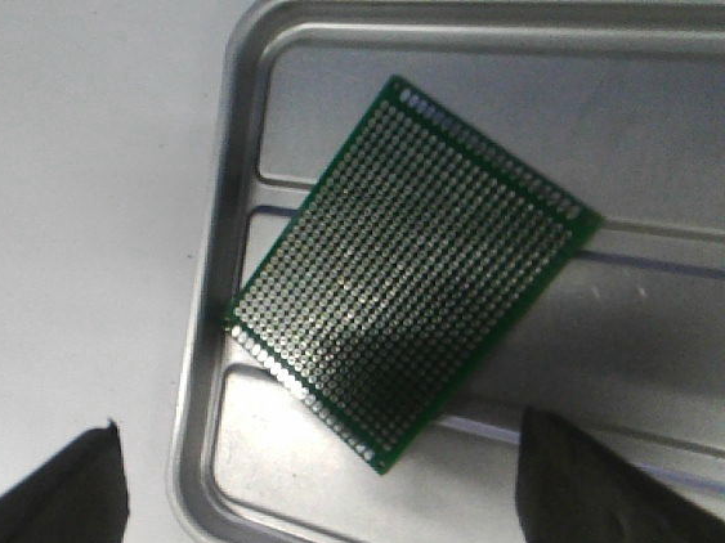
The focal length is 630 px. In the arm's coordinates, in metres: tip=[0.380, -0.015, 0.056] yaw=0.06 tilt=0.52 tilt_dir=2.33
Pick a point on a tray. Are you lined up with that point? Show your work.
Tray: pixel (603, 95)
Going straight down, the gripper lands at: (387, 425)
Offset right in the picture ≈ 0.052 m
Offset up in the picture ≈ 0.075 m
Picture right, in the arm's axes = (cos(yaw), sin(yaw)) = (cos(0.06), sin(0.06)) = (0.998, 0.060)
Picture up, in the arm's axes = (-sin(yaw), cos(yaw)) = (-0.060, 0.998)
Move = offset right * picture right + offset up * picture up = 0.052 * (0.998, 0.060) + 0.075 * (-0.060, 0.998) = (0.047, 0.078) m
New position = tip + move = (0.380, -0.015) + (0.047, 0.078) = (0.427, 0.063) m
Length of the move = sqrt(0.047^2 + 0.078^2) = 0.091 m
Lined up (within 0.02 m)? 0.091 >= 0.02, so no
